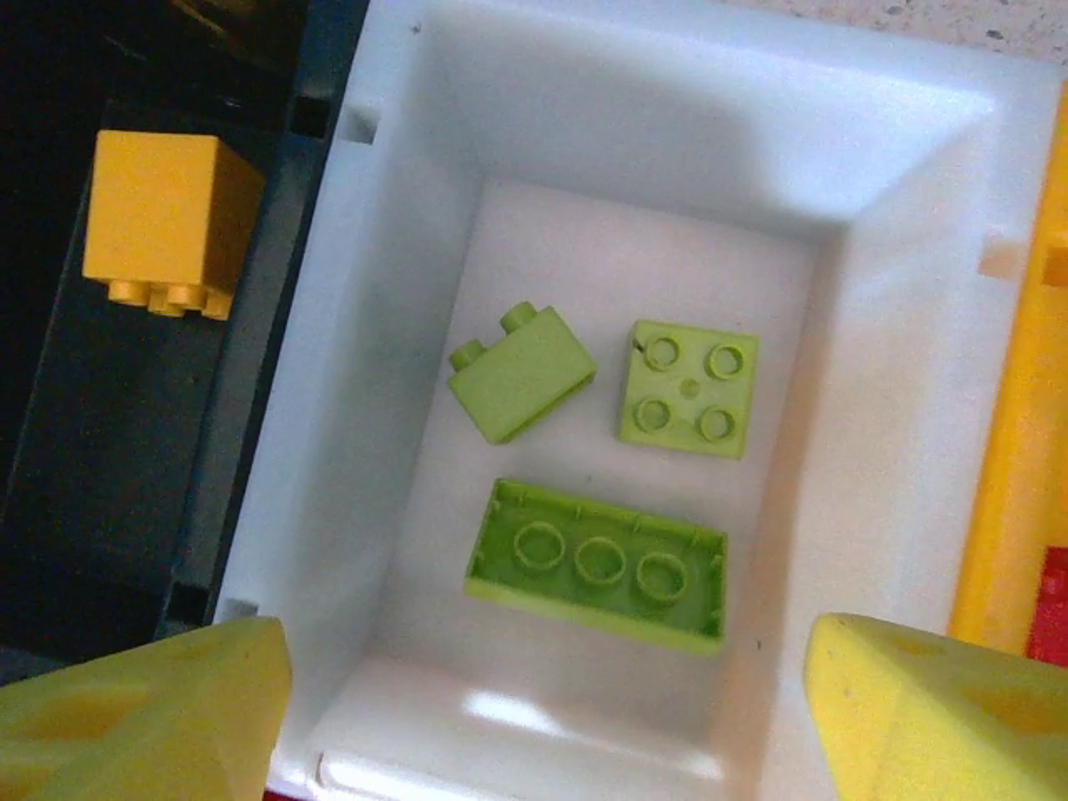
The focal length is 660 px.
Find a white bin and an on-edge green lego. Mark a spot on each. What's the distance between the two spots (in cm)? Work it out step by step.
White bin: pixel (803, 184), depth: about 15.1 cm
On-edge green lego: pixel (564, 558), depth: about 15.9 cm
Gap across the image: about 10.4 cm
Depth gap = 15.9 - 15.1 = 0.8 cm
Straight-line distance = sqrt(gap across the image^2 + depth gap^2) = sqrt(10.4^2 + 0.8^2) = 10.4 cm
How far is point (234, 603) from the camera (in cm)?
11.3
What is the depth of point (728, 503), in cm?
18.2
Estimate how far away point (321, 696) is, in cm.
14.7
